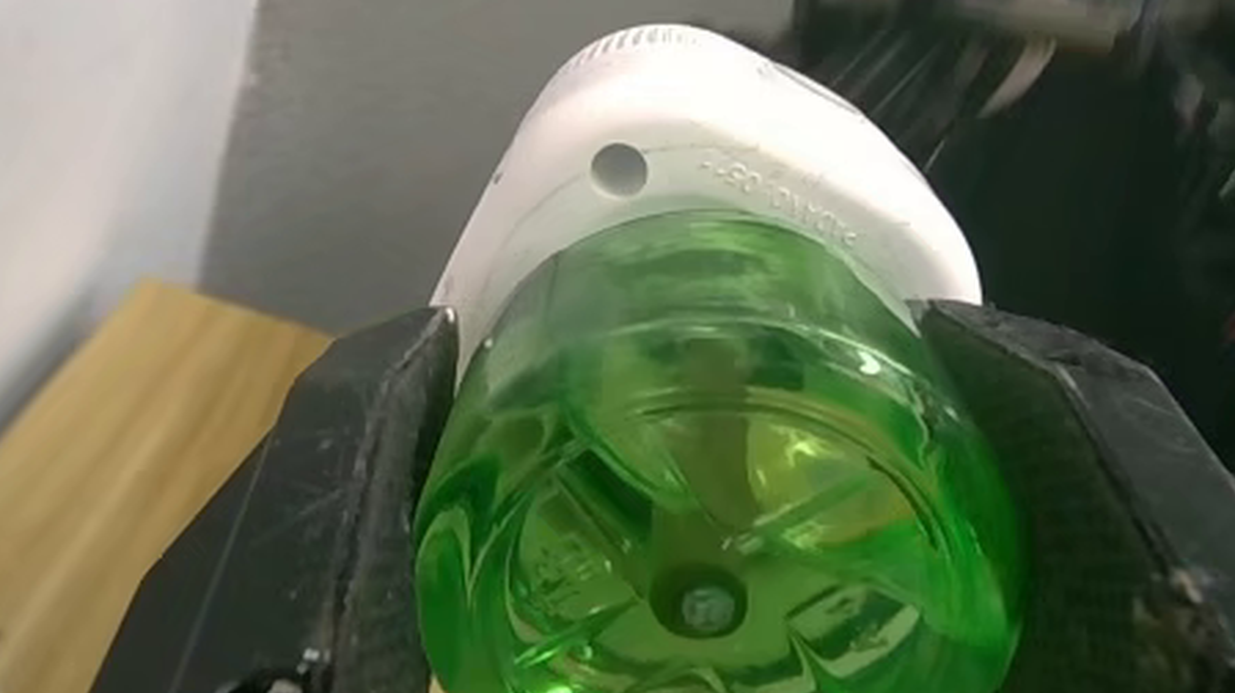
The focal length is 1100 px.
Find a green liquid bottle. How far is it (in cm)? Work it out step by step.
Pixel: (716, 523)
Edge pixels: (447, 687), (945, 389)
Span in pixels = √((945 - 447)² + (687 - 389)²) = 580 px
Physical span ≈ 4.3 cm
Distance from the camera = focal length · physical span / span in pixels = 1100 · 4.3 / 580 = 8.2 cm
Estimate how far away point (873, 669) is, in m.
0.081
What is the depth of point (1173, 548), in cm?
6.2
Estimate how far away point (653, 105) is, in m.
0.105
